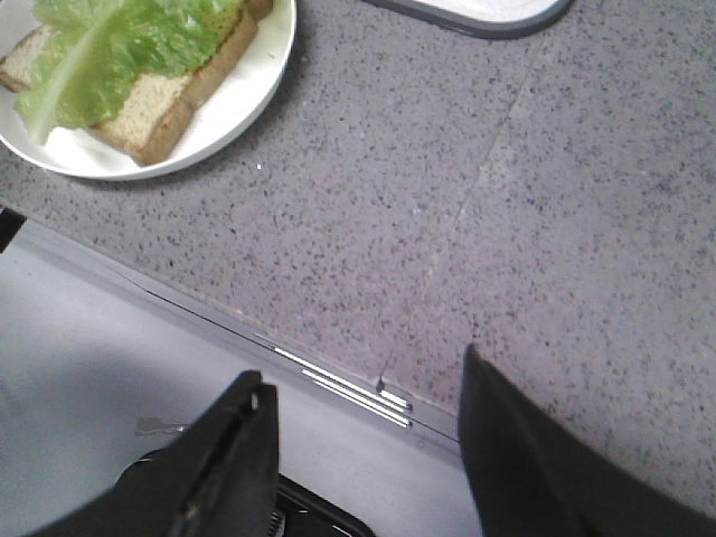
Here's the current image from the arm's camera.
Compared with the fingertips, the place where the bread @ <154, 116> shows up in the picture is higher.
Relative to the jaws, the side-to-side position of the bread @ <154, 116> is 10.8 centimeters to the left.
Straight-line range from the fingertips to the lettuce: 25.8 centimeters.
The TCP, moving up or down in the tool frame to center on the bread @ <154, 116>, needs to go 3.7 centimeters up.
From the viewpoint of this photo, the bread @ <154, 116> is 28.7 centimeters away.
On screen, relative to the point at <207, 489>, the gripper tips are higher.
